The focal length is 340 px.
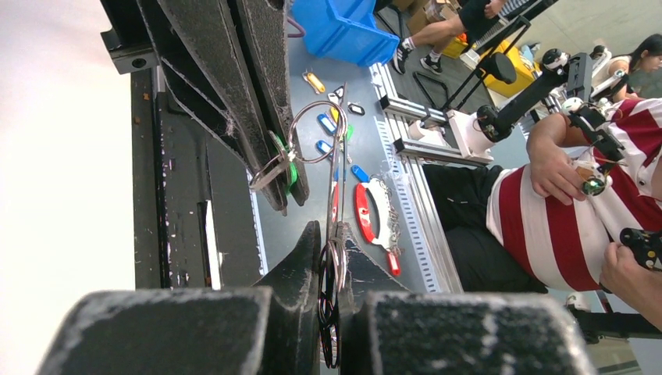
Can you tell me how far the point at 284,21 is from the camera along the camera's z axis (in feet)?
0.392

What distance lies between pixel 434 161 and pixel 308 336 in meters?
0.887

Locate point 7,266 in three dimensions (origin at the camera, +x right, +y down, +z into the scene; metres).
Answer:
(-0.310, 0.074, 0.318)

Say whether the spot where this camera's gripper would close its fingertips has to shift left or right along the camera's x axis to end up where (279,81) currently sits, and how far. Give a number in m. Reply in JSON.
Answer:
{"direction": "left", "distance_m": 0.019}

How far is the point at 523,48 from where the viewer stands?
3556 millimetres

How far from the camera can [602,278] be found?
0.717 metres

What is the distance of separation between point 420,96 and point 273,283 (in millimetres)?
3011

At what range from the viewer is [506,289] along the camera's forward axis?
2.706 ft

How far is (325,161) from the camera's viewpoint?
63.1 cm

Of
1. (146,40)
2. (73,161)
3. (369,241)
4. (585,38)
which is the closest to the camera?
(146,40)

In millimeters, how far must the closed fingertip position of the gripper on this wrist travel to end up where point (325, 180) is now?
463

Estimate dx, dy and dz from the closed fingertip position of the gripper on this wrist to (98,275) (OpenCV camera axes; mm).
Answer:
(-250, 75, 208)

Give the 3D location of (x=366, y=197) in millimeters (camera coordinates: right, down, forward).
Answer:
(66, 16, 660)

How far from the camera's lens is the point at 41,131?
1.241 feet

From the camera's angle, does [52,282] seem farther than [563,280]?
No

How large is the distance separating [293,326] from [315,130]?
61.7 centimetres

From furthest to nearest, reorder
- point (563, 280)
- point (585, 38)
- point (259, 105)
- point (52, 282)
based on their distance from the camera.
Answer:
1. point (585, 38)
2. point (563, 280)
3. point (52, 282)
4. point (259, 105)

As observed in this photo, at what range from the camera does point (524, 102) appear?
2.873 ft

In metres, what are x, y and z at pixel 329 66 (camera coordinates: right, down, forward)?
(-0.007, -0.277, 0.761)

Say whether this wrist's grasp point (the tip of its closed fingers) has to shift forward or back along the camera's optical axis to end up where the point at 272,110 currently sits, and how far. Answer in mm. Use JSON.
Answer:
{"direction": "back", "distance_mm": 23}

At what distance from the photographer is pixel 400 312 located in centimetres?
3.3

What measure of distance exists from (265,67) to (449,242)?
2.523ft

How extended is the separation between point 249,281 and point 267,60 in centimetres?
38.1

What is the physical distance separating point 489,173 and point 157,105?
90.6 cm

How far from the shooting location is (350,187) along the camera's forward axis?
2.109ft

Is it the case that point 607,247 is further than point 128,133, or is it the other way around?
point 607,247

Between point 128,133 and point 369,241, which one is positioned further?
point 369,241
